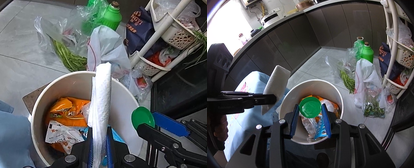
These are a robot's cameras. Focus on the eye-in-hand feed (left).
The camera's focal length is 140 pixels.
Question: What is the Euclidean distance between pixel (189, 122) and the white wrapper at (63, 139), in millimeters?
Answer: 218 mm

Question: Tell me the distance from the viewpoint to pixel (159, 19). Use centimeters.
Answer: 54.0 cm

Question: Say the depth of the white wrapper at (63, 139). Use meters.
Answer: 0.240 m

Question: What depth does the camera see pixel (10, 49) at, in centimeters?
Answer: 71.3 cm

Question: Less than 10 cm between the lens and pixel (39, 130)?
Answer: no

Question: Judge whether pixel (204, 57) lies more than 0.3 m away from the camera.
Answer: yes

